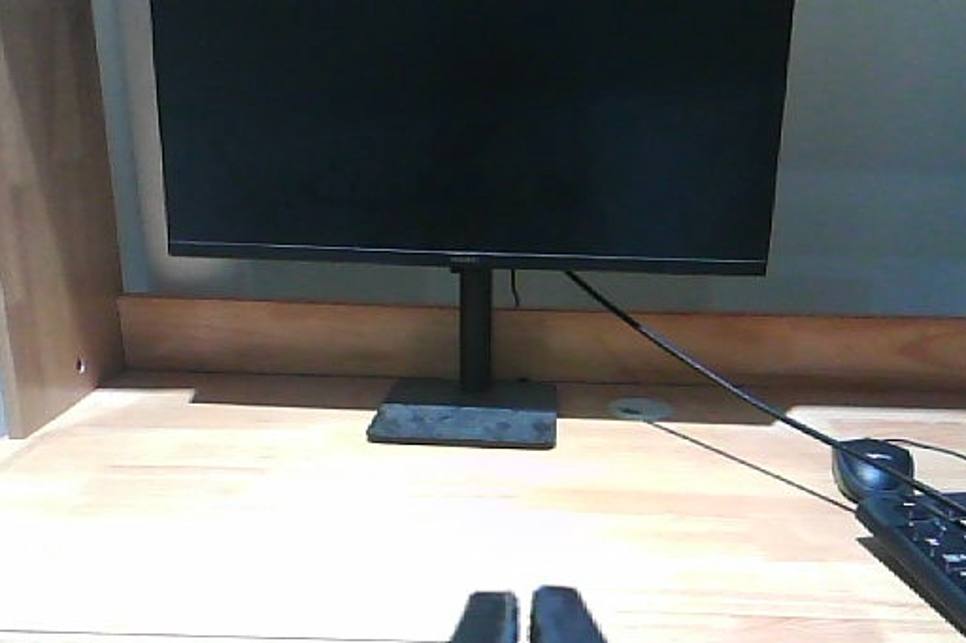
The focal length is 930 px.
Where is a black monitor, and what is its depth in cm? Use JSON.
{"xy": [470, 134], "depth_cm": 80.6}
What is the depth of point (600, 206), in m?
0.824
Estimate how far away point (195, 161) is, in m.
0.808
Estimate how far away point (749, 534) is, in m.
0.684
